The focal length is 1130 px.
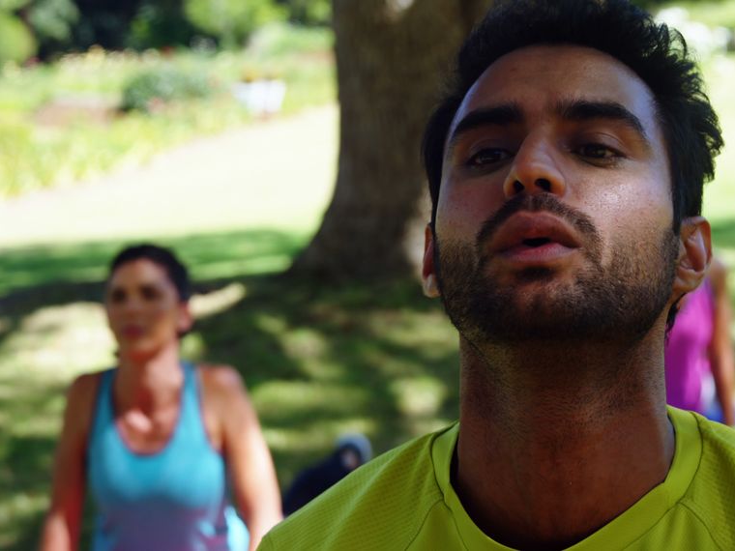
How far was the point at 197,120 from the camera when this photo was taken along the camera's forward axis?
27.3 m

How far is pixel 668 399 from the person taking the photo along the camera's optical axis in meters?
4.76

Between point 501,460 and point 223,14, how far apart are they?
51.0 m

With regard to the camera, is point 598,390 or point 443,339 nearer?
point 598,390

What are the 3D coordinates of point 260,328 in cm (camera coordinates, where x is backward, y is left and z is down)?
(-794, 75, 37)

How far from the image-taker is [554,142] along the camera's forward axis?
194 cm

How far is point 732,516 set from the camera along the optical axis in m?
1.74

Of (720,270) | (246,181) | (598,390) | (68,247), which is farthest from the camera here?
(246,181)

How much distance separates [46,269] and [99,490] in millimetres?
9410

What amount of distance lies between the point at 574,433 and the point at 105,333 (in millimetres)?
6784

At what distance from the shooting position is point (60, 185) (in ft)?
67.6

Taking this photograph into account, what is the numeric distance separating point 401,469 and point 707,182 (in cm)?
89

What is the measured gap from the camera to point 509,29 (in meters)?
2.15

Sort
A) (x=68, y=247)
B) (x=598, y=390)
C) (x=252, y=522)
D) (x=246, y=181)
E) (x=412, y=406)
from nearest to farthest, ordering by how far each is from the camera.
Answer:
(x=598, y=390) < (x=252, y=522) < (x=412, y=406) < (x=68, y=247) < (x=246, y=181)

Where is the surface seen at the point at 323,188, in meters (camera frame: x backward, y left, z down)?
(-18.11, 0.71, -1.40)

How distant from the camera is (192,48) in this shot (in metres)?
54.2

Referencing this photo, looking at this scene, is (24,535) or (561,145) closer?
(561,145)

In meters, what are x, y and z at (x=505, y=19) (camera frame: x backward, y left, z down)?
(-2.17, -0.26, -0.49)

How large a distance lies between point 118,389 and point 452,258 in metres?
2.31

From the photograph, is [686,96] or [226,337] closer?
[686,96]

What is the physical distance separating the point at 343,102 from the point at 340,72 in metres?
0.23

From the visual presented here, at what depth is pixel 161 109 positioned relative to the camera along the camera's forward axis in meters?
29.8

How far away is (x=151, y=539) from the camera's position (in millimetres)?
3785
